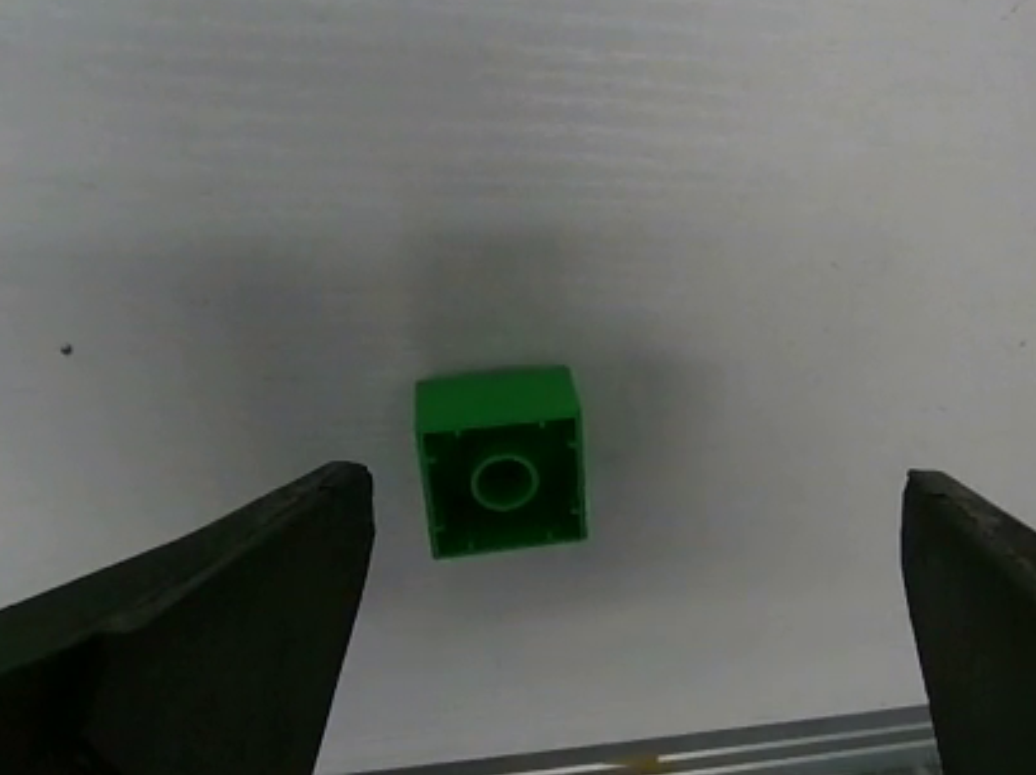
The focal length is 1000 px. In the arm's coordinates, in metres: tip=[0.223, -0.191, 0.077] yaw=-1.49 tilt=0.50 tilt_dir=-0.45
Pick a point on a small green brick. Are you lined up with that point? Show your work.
Small green brick: at (497, 434)
Going straight down, the gripper lands at: (559, 318)
Gap right in the image: about -0.016 m
Gap up in the image: about -0.017 m
Image right, in the arm's axes = (cos(yaw), sin(yaw)) = (cos(-1.49), sin(-1.49)) = (0.081, -0.997)
Image up, in the arm's axes = (-sin(yaw), cos(yaw)) = (0.997, 0.081)
Move = gap right * image right + gap up * image up = -0.016 * (0.081, -0.997) + (-0.017) * (0.997, 0.081) = (-0.018, 0.015) m
Goal = tip + move = (0.223, -0.191) + (-0.018, 0.015) = (0.205, -0.176) m
Distance to move = sqrt((-0.018)^2 + 0.015^2) = 0.023 m
Lined up (within 0.02 m)? 0.023 >= 0.02, so no
